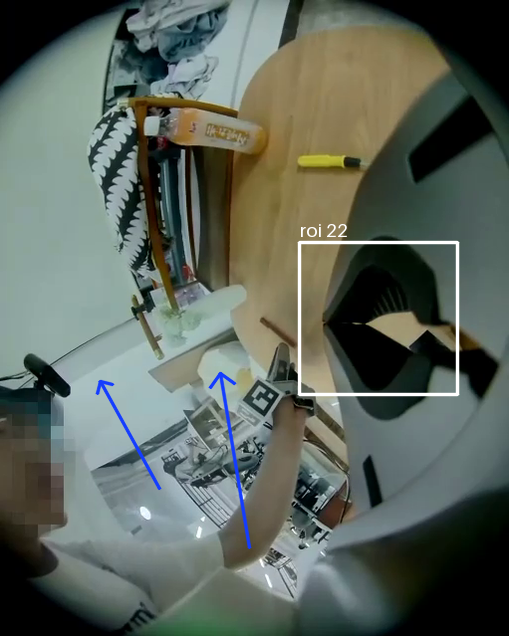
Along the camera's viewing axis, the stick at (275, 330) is 46.1 cm out.
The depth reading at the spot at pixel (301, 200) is 23.1 cm.
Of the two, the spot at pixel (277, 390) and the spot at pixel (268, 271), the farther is the spot at pixel (268, 271).
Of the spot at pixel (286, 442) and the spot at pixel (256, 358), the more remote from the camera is the spot at pixel (256, 358).
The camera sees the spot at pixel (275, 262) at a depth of 34.9 cm.
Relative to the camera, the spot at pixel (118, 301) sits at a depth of 72.3 cm.
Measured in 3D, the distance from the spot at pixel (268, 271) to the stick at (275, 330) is 18.2 cm.
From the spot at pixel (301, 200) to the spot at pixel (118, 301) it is 104.0 cm.
